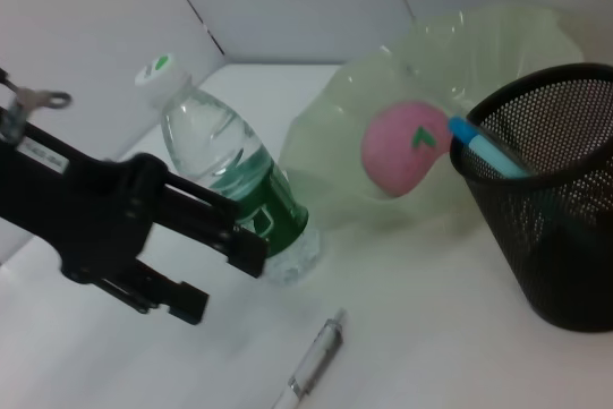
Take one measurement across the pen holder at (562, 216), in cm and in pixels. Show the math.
Actual size ~ 12.2 cm
Edge pixels: (537, 71), (537, 313)
Apparent size = 313 - 71 = 242 px
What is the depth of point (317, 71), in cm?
75.5
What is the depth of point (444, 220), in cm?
46.0
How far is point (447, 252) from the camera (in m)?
0.436
